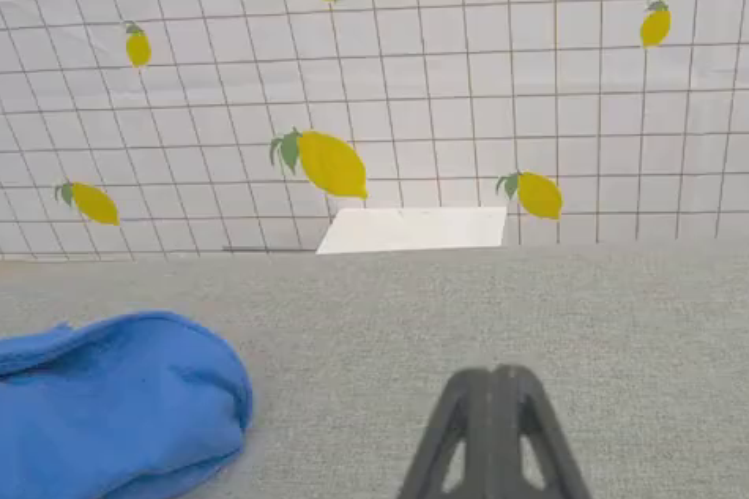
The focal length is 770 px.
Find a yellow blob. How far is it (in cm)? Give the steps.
Location: (309, 153)
Opposite edges: (283, 136), (365, 185)
Size in the image = sqrt((365 - 283)^2 + (185 - 136)^2) = 96 px
True size ≈ 11.4 cm
Depth = focal length * true size / size in the image = 770 * 11.4 / 96 = 91.4 cm
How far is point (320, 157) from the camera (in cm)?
93.6
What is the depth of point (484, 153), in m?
0.912
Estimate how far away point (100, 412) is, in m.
0.262
